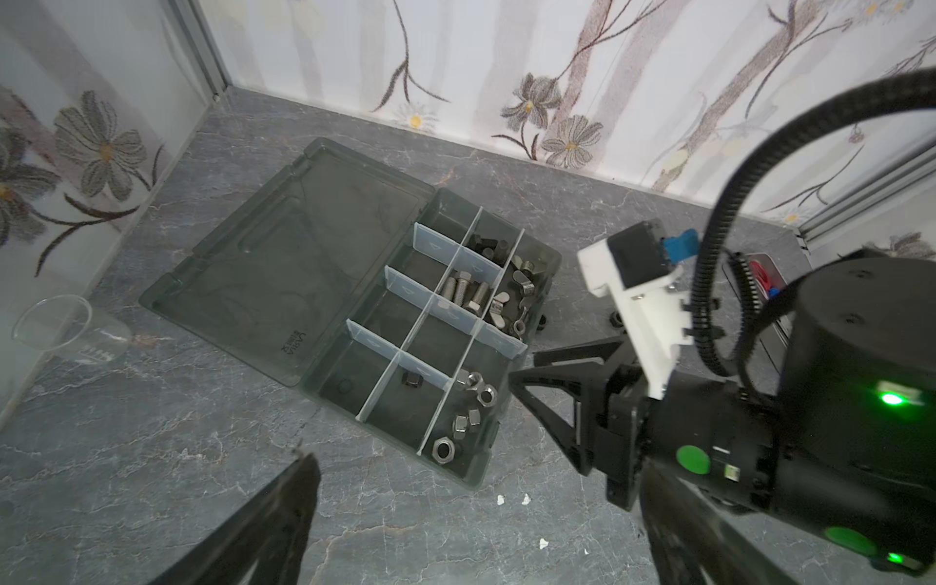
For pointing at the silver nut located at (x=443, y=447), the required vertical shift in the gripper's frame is down.
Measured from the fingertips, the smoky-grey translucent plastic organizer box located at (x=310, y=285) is 0.375 m away.
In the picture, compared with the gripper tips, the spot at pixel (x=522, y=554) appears lower.
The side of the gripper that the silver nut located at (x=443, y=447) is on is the left.
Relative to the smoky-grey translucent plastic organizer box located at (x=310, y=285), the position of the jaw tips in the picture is lower.
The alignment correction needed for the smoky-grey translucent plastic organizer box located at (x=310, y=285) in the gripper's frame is 0.203 m to the left and 0.089 m down.
